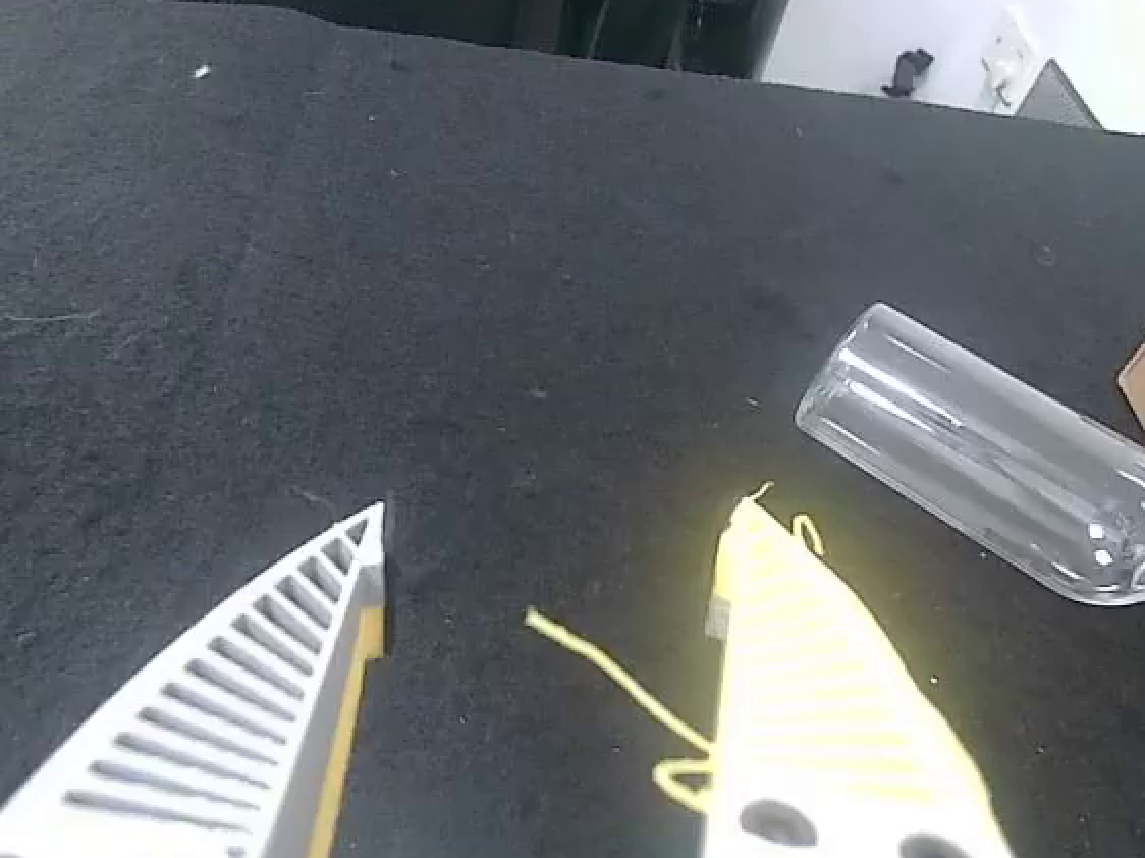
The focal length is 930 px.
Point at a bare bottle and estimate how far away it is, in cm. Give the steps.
Location: (980, 445)
Edges: (968, 535), (1048, 396)
Span in pixels = √((1048 - 968)² + (535 - 396)²) = 160 px
True span ≈ 4.2 cm
Distance = focal length · true span / span in pixels = 930 · 4.2 / 160 = 24.4 cm
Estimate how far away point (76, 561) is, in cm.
21.9
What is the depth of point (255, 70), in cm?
37.2
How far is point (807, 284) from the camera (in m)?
0.325
